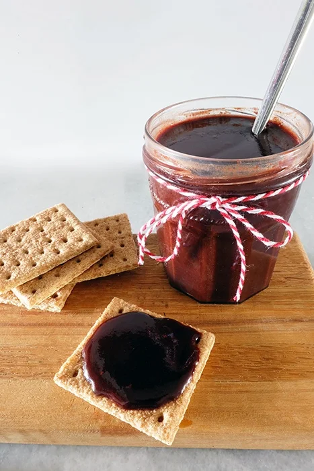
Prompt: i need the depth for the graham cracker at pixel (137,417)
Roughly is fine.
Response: around 309 millimetres

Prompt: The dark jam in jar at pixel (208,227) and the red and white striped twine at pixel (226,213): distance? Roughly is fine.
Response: around 18 millimetres

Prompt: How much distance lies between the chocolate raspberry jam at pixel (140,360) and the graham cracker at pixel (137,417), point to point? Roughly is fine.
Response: around 28 millimetres

